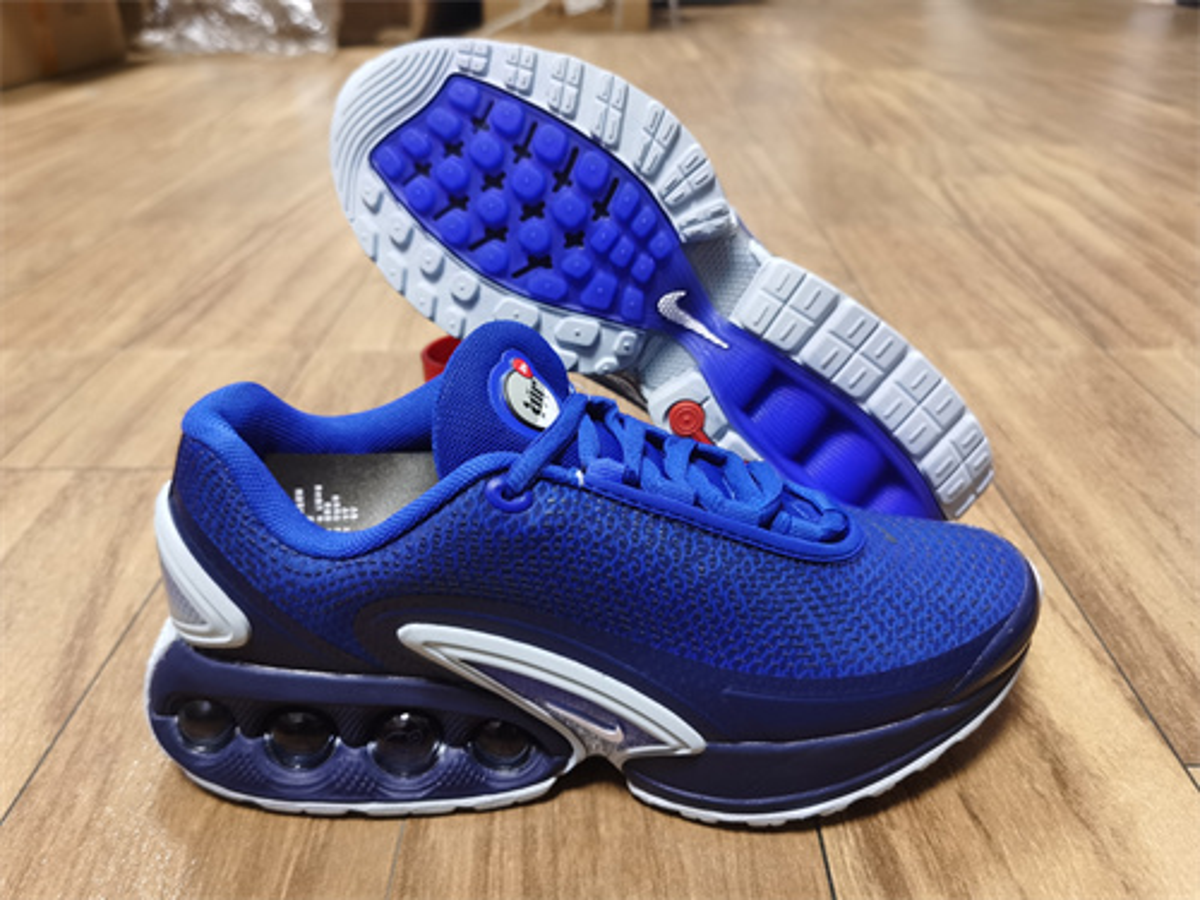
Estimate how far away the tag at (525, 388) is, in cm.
26.9
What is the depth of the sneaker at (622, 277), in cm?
41.3
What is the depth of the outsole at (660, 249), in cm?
41.3
